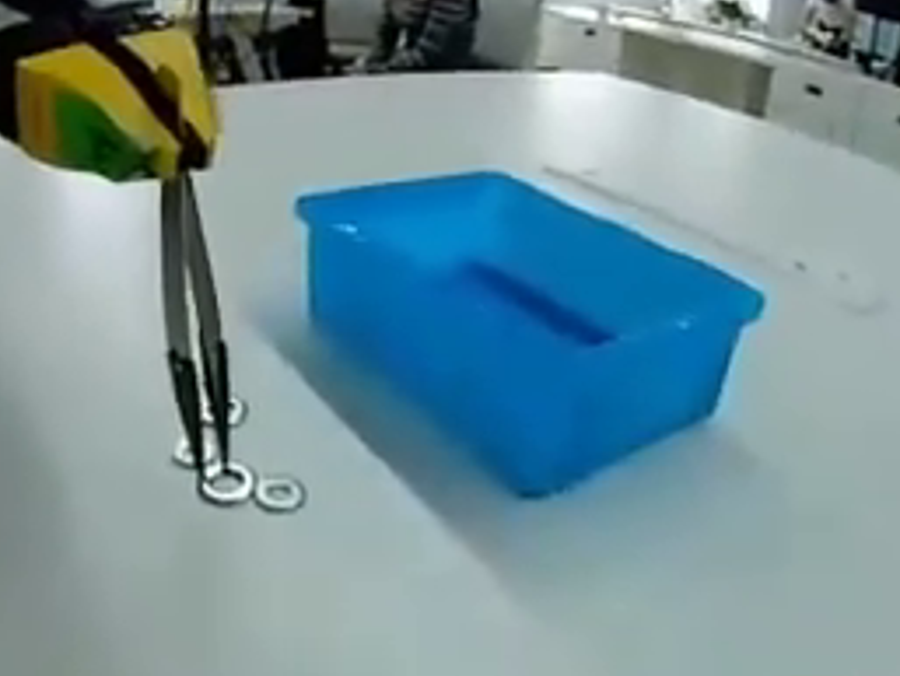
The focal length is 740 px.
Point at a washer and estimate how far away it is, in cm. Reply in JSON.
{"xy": [229, 485], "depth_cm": 23.5}
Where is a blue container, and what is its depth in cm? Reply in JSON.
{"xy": [527, 383], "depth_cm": 21.7}
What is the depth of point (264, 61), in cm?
240.1
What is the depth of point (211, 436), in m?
0.254
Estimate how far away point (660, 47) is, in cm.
285.1
